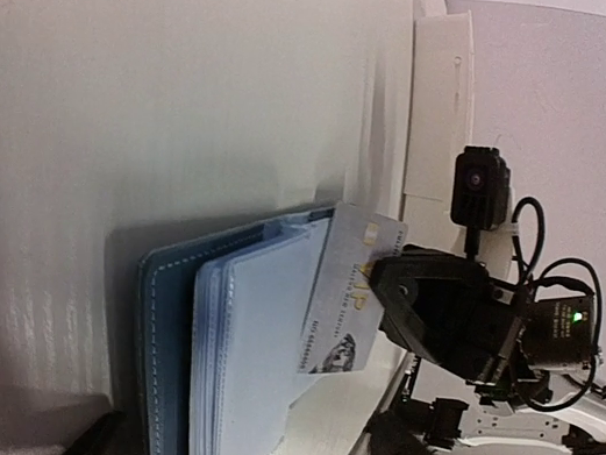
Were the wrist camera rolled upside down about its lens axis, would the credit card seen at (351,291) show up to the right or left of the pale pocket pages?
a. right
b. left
b
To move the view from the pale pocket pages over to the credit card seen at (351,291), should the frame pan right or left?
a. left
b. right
b
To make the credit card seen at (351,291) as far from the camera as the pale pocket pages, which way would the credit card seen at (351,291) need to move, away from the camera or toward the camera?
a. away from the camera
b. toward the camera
b
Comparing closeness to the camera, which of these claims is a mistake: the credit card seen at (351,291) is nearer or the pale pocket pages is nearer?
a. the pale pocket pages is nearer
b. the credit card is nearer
b
